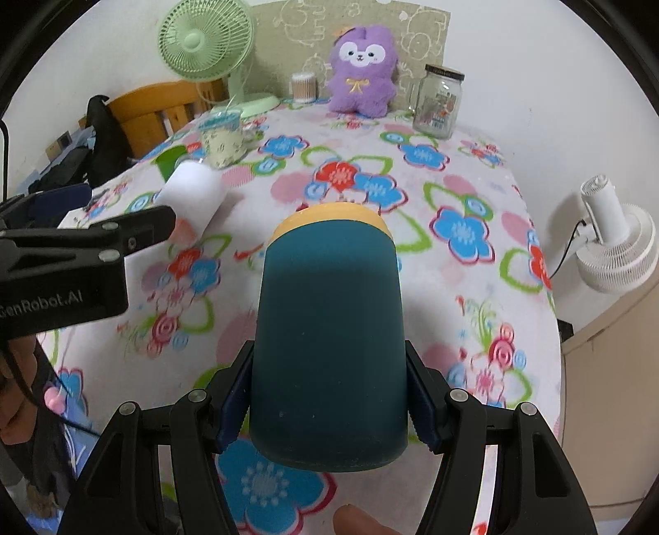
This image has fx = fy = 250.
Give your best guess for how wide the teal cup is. About 5.7 centimetres.
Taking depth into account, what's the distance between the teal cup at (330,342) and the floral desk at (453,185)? They're about 31.5 centimetres apart.
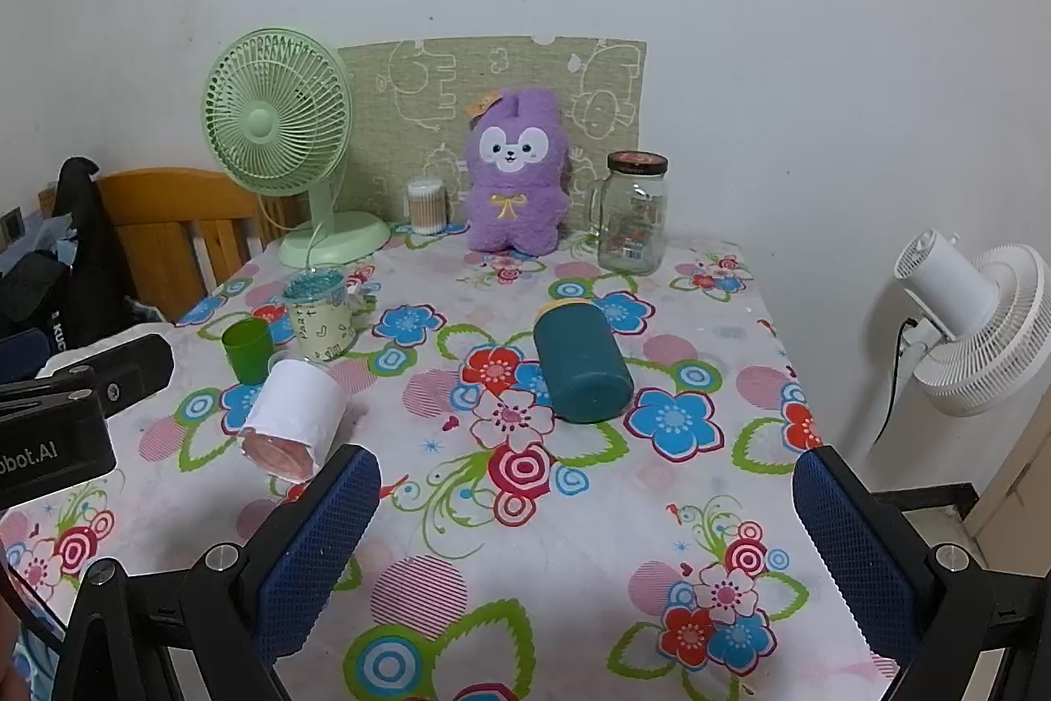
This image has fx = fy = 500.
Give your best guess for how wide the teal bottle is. About 6.5 centimetres.
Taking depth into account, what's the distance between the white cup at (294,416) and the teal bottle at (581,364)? They're about 21.6 centimetres apart.
